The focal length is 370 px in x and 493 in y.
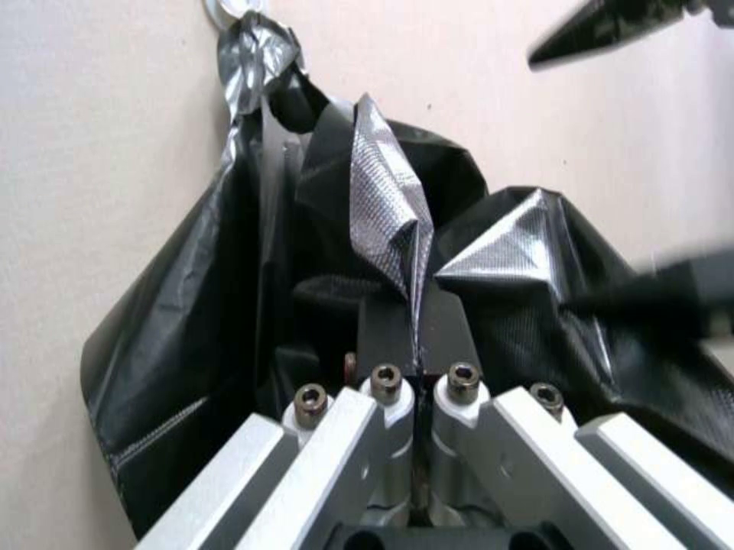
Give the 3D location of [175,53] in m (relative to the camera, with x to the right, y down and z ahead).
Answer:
(-0.120, -0.105, 0.230)

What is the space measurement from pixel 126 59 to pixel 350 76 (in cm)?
15.5

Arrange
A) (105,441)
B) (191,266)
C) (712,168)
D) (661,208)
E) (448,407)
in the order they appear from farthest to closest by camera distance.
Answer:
(712,168) > (661,208) > (191,266) > (105,441) > (448,407)

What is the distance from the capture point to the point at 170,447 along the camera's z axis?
6.45 inches

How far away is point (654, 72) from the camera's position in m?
0.647

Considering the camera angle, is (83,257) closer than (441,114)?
Yes

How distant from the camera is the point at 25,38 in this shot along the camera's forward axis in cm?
19.2

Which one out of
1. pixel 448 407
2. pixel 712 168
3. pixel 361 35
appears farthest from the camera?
pixel 712 168

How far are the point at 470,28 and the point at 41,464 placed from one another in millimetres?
429

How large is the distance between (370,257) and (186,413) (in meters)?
0.106

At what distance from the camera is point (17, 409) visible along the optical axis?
0.184m

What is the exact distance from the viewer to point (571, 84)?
49.3cm

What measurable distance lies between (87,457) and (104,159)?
0.399ft

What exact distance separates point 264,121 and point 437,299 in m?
0.137

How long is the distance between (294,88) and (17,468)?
0.209m

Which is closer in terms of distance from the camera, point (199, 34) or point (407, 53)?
point (199, 34)

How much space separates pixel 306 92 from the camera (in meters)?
0.232

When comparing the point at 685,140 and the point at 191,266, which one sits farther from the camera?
the point at 685,140

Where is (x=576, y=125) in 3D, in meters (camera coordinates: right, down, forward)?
(0.277, -0.154, 0.496)

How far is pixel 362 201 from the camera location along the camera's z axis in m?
0.135

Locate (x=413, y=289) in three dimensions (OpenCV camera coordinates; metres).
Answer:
(0.015, 0.003, 0.128)

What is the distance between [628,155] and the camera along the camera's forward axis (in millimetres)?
577

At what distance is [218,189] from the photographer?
206mm
